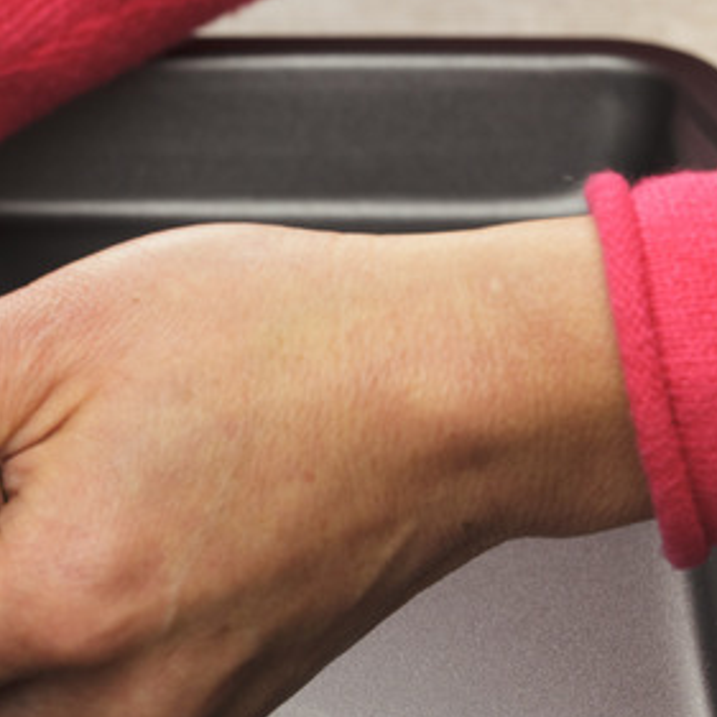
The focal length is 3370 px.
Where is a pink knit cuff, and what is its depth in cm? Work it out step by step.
Position in the image: (644, 368)
Endpoints: (603, 174), (685, 562)
Size in pixels = sqrt((685 - 603)**2 + (562 - 174)**2) = 397 px
True size ~ 7.1 cm
Distance = focal length * true size / size in pixels = 3370 * 7.1 / 397 = 60.3 cm
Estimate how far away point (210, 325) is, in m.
0.607
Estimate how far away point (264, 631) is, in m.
0.612
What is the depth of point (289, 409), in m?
0.603
